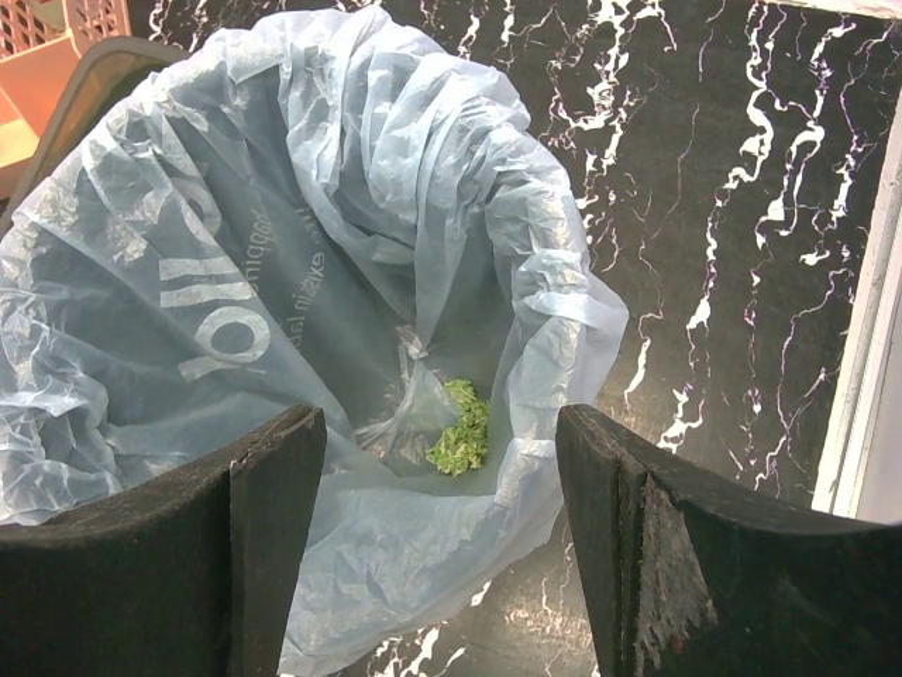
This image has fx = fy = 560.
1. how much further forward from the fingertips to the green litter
About 13.3 centimeters.
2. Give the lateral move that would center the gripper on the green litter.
1.8 centimeters right.
